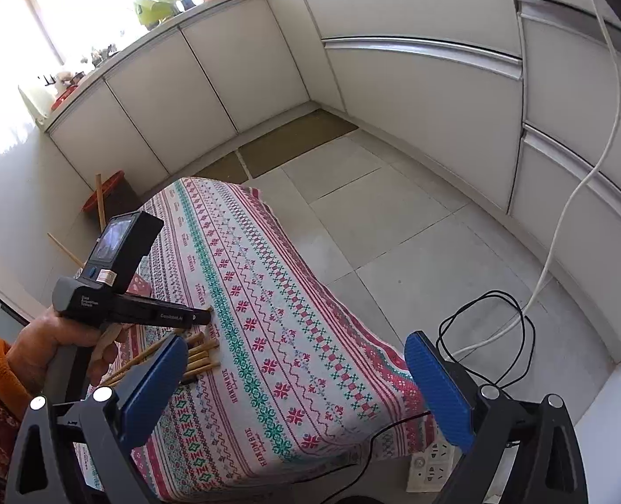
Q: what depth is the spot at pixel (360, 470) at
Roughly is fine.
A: about 33 cm
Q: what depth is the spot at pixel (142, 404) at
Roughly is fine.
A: about 6 cm
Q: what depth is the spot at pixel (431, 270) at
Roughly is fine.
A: about 54 cm
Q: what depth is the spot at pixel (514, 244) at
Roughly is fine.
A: about 50 cm
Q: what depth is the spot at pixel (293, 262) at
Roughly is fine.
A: about 33 cm
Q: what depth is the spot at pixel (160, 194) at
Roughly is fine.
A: about 59 cm
